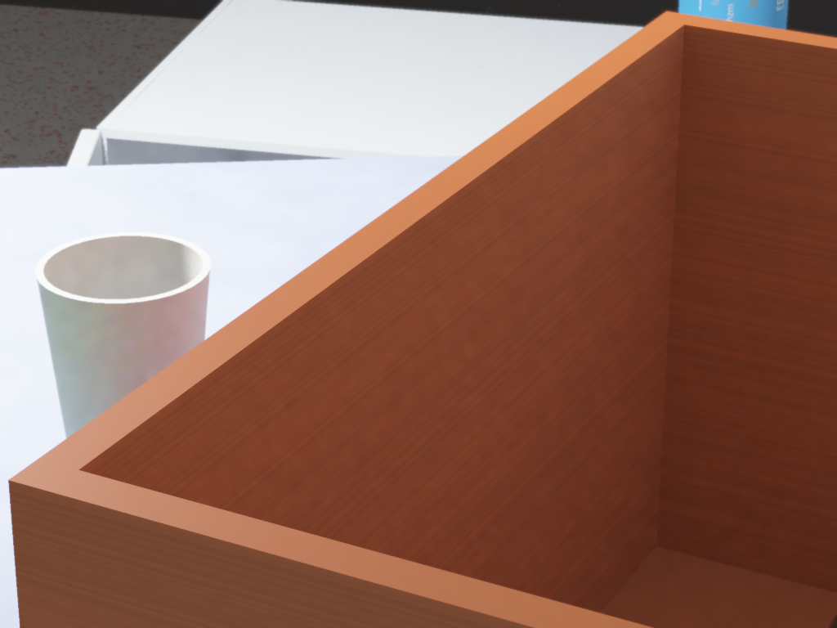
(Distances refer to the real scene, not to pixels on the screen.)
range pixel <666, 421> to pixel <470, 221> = 22.7 cm
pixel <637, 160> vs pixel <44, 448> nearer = Pixel <637, 160>
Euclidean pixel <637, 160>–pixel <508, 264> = 10.5 cm
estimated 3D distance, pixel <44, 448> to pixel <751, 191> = 34.0 cm
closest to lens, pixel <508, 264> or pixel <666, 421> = Pixel <508, 264>
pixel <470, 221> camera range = 72.4 cm
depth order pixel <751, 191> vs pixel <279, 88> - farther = Pixel <279, 88>
